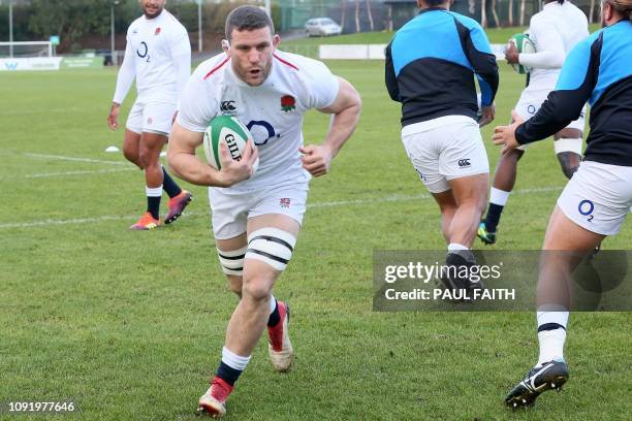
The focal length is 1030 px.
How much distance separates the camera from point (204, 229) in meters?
10.3

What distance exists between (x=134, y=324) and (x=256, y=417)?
1.97 m

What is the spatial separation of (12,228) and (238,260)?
533cm

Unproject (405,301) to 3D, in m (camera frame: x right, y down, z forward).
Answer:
(0.63, 0.65, 7.30)

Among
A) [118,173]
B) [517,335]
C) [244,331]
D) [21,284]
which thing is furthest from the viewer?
[118,173]

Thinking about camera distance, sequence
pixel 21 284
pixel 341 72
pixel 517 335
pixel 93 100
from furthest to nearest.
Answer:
pixel 341 72, pixel 93 100, pixel 21 284, pixel 517 335

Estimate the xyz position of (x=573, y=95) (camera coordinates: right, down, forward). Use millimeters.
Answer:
(1250, -558, 4996)

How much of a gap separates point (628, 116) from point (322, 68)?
1600 millimetres

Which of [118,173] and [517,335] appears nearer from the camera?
[517,335]

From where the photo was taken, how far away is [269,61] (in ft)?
16.8

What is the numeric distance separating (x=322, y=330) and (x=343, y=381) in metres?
1.06

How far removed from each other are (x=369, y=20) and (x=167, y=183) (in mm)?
69160

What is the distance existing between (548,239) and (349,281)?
120 inches

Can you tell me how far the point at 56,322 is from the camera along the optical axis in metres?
6.82

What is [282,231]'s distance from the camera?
5.34 m

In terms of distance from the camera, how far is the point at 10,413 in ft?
16.4

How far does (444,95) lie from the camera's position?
7191 millimetres

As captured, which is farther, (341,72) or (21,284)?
(341,72)

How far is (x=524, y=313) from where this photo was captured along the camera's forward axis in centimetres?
693

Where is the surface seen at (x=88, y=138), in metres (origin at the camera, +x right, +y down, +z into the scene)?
(-4.38, -1.38, 19.80)

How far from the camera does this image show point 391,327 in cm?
664

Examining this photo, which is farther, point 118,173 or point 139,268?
point 118,173

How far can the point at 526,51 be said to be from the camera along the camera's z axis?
29.7 feet
